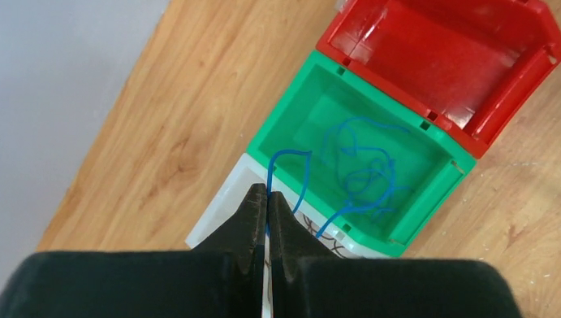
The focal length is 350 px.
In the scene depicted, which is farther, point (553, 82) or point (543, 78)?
point (553, 82)

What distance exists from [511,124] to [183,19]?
1.349 ft

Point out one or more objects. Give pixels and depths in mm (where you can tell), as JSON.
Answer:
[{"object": "green bin", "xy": [283, 107], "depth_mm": 341}, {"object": "blue cable", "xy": [282, 152]}]

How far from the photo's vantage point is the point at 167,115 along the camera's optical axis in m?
0.480

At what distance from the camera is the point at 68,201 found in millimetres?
540

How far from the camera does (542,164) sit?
33.8 centimetres

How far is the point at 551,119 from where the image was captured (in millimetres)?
335

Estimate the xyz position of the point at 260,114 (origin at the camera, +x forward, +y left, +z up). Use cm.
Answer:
(43.4, 2.6, 5.6)

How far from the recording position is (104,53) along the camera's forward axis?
1.470 feet

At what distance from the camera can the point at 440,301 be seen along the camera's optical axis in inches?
1.29

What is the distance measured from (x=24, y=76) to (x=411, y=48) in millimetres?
430

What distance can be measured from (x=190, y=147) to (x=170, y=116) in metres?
0.054

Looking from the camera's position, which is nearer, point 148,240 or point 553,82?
point 553,82

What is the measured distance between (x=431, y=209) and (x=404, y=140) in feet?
0.259

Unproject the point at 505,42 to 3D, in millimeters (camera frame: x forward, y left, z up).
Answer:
(337, -215, 111)

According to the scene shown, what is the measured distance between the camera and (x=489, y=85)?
0.351 meters

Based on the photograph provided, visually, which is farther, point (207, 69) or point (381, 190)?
point (207, 69)

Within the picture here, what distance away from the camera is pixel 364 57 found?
389 mm
